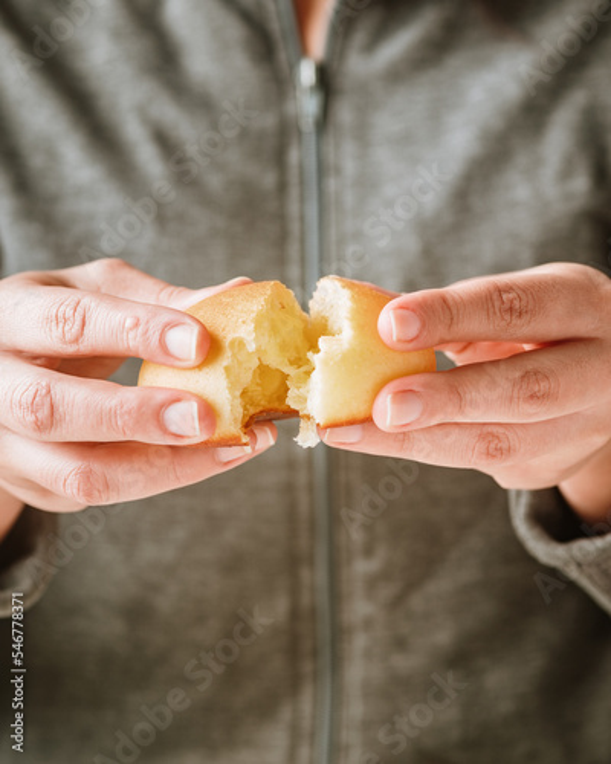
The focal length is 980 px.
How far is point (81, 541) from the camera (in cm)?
39.5
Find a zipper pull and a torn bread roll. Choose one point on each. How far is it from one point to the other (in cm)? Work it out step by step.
Zipper pull: pixel (309, 93), depth ≈ 37.6 cm
Torn bread roll: pixel (290, 359), depth ≈ 30.3 cm
Difference across the image ≈ 10.4 cm
Depth difference = 37.6 - 30.3 = 7.3 cm
Distance = sqrt(difference across the image^2 + depth difference^2) = sqrt(10.4^2 + 7.3^2) = 12.7 cm
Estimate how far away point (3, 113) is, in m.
0.39
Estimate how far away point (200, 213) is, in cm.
38.5
